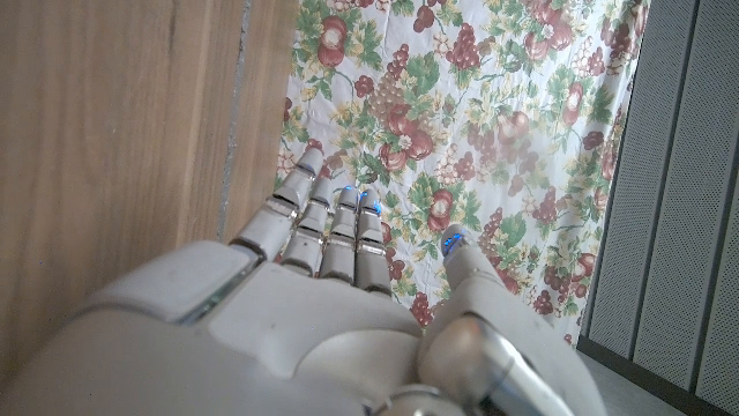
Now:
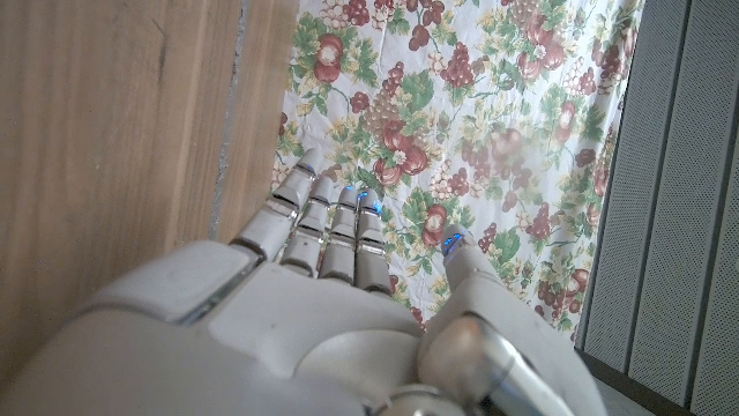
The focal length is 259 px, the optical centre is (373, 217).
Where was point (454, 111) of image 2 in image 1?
[460, 94]
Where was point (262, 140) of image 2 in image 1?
[268, 124]
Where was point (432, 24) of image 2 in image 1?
[437, 5]
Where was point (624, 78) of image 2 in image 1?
[634, 57]
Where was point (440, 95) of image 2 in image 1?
[446, 78]
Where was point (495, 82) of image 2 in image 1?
[502, 64]
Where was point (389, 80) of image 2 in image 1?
[394, 63]
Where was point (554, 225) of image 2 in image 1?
[561, 210]
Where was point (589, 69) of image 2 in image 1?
[598, 49]
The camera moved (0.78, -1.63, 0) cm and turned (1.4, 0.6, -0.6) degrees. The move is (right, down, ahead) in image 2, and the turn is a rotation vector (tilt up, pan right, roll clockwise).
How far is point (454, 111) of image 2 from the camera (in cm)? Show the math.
Same point in image 1: (460, 94)
Lens distortion: small, but non-square pixels can throw off triangulation
Depth by eye: about 61.3 cm
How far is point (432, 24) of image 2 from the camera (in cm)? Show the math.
Same point in image 1: (437, 5)
Lens distortion: small, but non-square pixels can throw off triangulation
Depth by eye: about 58.8 cm
